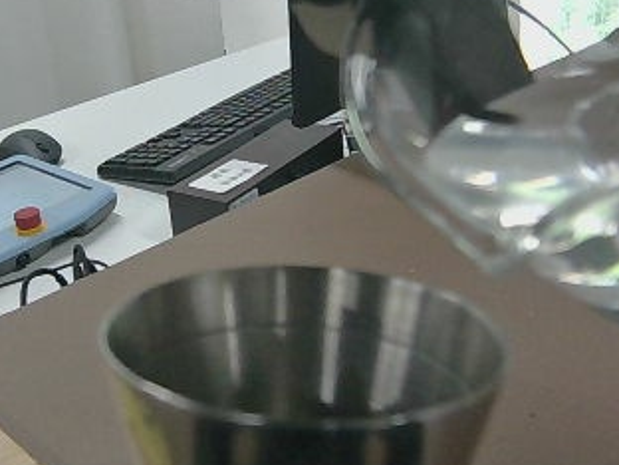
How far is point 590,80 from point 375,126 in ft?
0.09

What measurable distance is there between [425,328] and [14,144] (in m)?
1.19

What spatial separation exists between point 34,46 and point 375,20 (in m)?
2.81

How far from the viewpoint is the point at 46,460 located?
527mm

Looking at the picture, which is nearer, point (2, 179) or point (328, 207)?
point (328, 207)

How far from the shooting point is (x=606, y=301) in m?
0.13

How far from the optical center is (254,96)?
1337mm

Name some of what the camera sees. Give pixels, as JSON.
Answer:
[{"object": "clear glass", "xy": [604, 126]}]

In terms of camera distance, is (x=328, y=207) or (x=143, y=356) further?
(x=328, y=207)

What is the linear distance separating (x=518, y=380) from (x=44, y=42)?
8.167 feet

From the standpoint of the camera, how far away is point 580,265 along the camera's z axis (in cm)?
12.6

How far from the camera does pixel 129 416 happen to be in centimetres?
10.6

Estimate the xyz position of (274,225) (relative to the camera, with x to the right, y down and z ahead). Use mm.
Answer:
(-29, -6, 780)

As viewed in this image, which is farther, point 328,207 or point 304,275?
point 328,207

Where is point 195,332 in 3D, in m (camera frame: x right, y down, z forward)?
(-0.016, 0.014, 0.127)

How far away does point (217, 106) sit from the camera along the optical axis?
1.32 metres

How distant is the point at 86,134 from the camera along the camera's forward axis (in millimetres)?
1314

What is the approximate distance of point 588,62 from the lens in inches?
4.84
